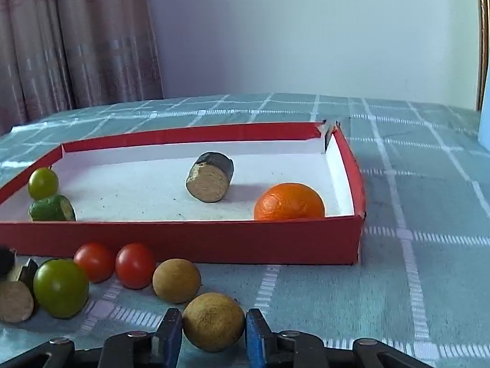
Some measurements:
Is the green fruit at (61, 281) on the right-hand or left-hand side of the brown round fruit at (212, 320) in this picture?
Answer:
Left
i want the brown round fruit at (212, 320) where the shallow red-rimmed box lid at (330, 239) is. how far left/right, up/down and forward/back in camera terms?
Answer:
0.07 meters right, then 0.03 meters up, then 0.06 meters forward
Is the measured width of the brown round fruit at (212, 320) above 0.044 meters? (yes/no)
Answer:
No
